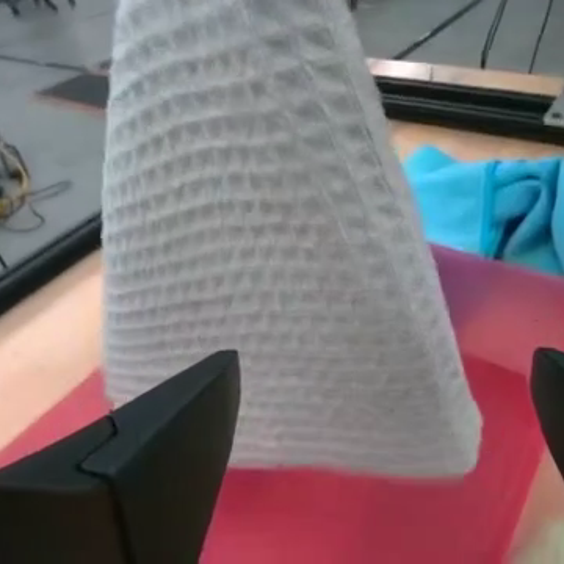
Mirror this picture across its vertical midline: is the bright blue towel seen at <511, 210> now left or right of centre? left
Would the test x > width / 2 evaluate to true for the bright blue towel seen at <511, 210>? yes
